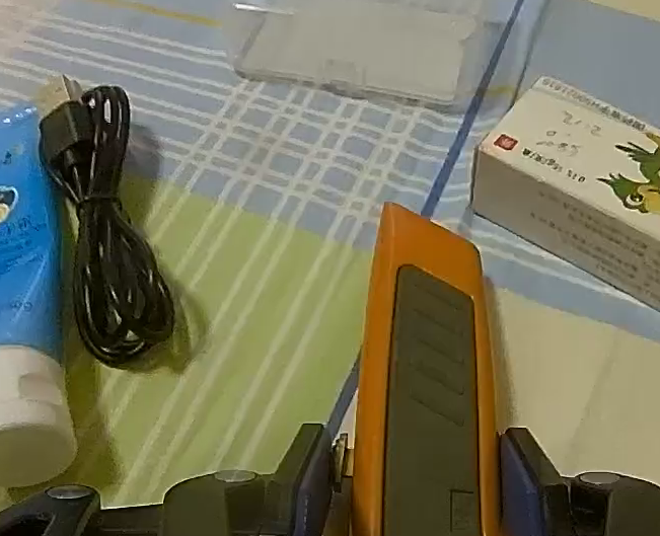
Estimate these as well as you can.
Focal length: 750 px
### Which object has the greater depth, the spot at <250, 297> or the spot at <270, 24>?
the spot at <270, 24>

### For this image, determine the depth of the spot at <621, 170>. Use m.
0.185 m

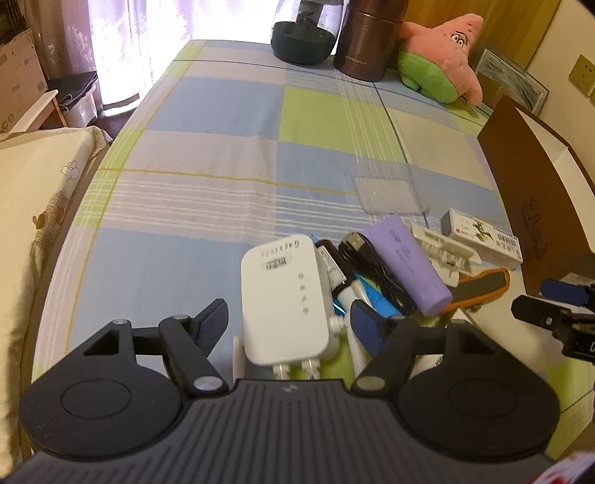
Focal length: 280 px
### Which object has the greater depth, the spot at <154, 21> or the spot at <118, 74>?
the spot at <118, 74>

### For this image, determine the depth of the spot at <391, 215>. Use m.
0.272 m

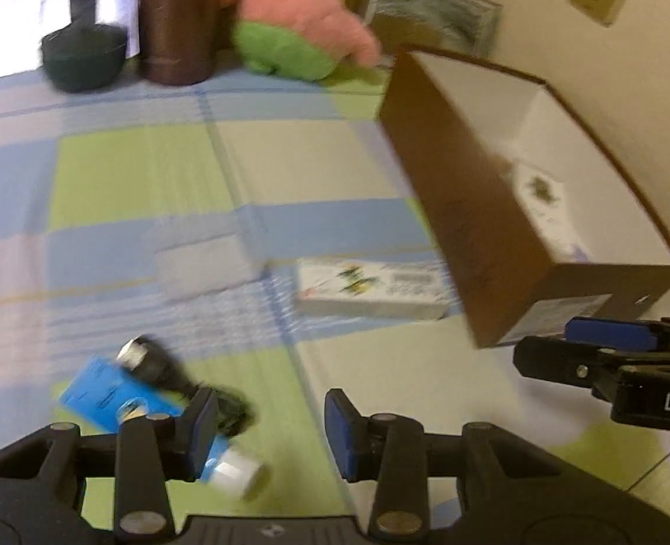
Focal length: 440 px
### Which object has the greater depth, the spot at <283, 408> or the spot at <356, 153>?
the spot at <356, 153>

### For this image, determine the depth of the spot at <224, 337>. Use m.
0.313 m

